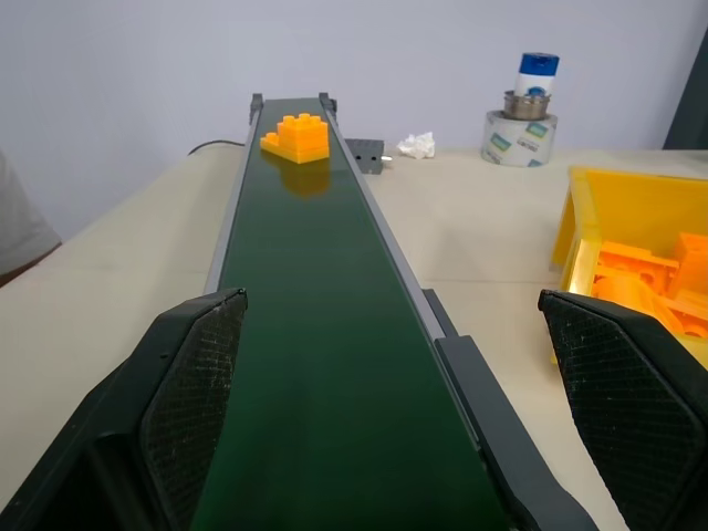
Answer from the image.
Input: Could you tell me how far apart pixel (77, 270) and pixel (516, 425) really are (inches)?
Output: Looks like 14.4 in.
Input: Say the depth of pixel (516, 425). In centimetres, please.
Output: 12.7 cm or so.
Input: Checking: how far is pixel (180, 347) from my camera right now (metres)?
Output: 0.070 m from the camera.
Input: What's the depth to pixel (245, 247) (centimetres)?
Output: Somewhere near 22.4 cm.
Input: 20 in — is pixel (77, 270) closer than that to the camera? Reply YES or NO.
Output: YES
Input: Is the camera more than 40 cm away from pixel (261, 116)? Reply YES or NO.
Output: YES
